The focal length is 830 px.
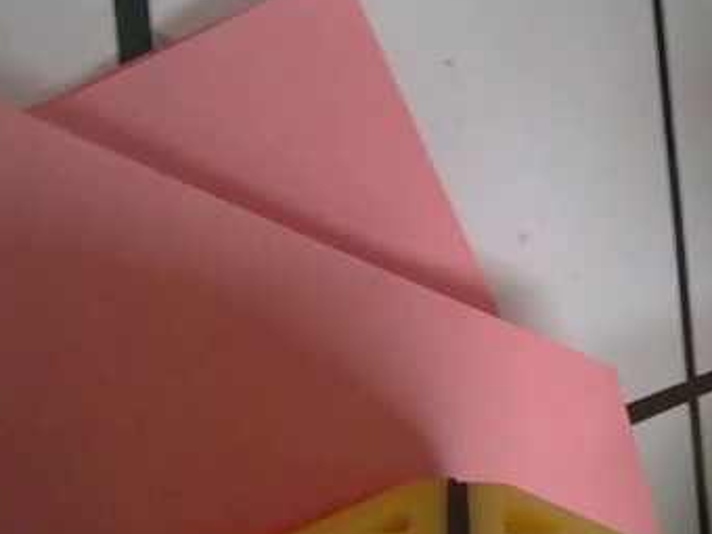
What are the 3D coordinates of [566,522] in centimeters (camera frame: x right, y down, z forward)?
(2.0, 2.5, 7.9)

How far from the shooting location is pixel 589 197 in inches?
5.21

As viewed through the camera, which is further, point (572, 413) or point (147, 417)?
point (572, 413)

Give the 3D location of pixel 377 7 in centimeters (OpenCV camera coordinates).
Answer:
(0.3, -3.4, 10.7)

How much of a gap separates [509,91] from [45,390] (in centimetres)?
7.9

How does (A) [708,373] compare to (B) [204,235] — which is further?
(A) [708,373]

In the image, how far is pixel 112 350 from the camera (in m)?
0.074

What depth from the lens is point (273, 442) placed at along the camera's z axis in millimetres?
81

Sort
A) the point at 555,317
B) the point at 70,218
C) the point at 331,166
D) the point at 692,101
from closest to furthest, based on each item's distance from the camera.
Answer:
the point at 70,218 → the point at 331,166 → the point at 555,317 → the point at 692,101

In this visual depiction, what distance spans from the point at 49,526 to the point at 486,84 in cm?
8.0

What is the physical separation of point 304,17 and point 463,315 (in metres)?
0.040

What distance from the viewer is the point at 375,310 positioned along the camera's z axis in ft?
0.290

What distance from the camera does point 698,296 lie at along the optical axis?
0.497 ft

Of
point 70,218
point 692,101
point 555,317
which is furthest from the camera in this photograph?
point 692,101

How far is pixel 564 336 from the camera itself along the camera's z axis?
0.128 metres

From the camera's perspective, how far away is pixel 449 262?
106 mm

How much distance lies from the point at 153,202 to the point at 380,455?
0.034 m

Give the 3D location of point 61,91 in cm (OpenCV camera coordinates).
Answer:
(-2.9, -1.7, 8.3)

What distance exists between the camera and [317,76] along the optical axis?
99mm

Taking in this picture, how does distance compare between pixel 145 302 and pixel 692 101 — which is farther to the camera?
pixel 692 101

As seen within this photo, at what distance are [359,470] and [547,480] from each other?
0.102ft

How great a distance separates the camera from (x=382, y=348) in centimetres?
8.9

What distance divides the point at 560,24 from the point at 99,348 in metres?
0.090
